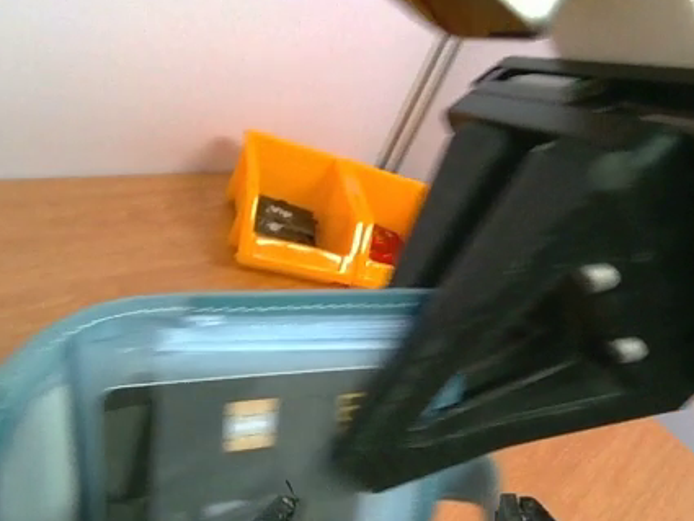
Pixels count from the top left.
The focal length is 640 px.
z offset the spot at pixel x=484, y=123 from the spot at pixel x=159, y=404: 4 cm
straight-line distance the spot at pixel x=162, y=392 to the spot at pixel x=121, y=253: 51 cm
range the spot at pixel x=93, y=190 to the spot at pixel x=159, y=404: 59 cm
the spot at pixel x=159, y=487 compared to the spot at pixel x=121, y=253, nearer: the spot at pixel x=159, y=487
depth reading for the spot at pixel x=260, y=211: 72 cm
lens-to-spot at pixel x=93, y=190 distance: 66 cm
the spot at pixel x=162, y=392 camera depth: 11 cm
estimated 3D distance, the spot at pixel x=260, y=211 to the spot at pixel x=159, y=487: 62 cm
